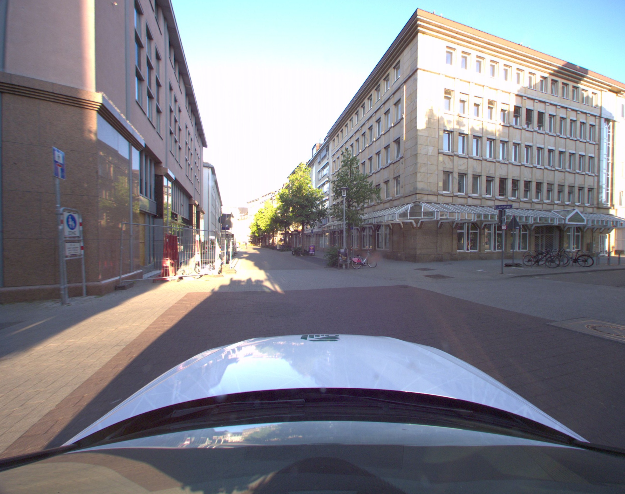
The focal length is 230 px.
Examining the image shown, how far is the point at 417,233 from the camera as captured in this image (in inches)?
662

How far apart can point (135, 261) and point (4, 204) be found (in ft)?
12.0

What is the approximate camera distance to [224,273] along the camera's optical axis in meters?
11.5

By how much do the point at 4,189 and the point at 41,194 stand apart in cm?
67

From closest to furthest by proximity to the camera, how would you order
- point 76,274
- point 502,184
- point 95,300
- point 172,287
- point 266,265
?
point 95,300
point 76,274
point 172,287
point 266,265
point 502,184

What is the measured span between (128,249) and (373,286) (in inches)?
344

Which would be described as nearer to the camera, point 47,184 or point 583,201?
point 47,184

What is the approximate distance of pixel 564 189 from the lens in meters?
21.5

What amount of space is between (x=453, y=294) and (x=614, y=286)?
5.76 metres

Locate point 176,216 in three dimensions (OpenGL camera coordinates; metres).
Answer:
(-10.45, 2.12, -17.37)

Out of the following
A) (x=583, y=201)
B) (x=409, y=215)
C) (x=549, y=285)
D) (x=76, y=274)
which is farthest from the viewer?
(x=583, y=201)

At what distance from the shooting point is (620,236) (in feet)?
84.7

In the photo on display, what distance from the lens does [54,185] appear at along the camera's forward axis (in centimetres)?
607

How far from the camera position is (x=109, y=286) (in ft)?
22.2

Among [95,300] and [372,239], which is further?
[372,239]

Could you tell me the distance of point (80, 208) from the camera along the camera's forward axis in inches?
248

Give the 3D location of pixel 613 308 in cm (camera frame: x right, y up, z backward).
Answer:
(684, -144, -538)

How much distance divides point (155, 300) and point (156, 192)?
902cm

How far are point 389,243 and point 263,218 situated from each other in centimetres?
4008

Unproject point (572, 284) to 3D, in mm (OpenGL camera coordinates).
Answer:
(9175, -1364, -8393)

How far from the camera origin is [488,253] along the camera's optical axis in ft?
62.0

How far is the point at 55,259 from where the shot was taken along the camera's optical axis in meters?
6.09

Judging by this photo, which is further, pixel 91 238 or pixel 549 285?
pixel 549 285
